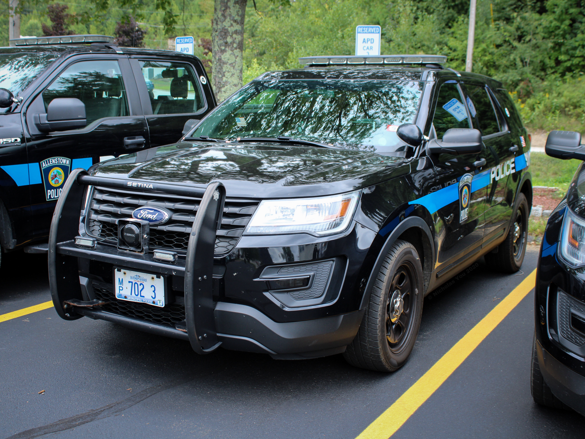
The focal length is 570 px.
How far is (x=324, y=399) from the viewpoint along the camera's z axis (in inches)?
120

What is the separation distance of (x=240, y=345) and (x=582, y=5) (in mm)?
23423

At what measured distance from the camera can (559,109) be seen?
1997 cm

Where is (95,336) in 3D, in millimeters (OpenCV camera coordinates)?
(-1330, 792, 3821)

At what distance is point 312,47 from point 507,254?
30.1 metres

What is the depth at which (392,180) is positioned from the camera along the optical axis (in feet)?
10.7

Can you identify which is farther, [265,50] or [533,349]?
[265,50]

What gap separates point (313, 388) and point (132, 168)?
1612 millimetres

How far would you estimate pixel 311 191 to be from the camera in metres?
2.82

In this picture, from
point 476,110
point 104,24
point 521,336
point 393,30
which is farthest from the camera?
point 393,30

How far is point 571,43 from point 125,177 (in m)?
22.7

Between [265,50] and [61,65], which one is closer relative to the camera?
[61,65]

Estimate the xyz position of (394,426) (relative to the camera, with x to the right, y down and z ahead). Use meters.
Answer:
(0.51, 1.03, 2.81)

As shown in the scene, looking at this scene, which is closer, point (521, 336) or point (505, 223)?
point (521, 336)

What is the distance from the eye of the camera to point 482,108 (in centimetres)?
494

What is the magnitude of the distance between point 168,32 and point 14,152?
28.6 ft

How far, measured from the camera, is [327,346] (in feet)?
9.58

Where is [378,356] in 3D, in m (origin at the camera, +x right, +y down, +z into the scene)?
(0.48, 0.76, 3.16)

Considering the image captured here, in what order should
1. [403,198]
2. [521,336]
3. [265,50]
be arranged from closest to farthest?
[403,198] → [521,336] → [265,50]

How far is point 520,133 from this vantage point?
5.65 metres

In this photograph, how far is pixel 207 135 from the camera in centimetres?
419

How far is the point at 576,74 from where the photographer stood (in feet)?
70.9

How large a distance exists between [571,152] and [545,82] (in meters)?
20.6
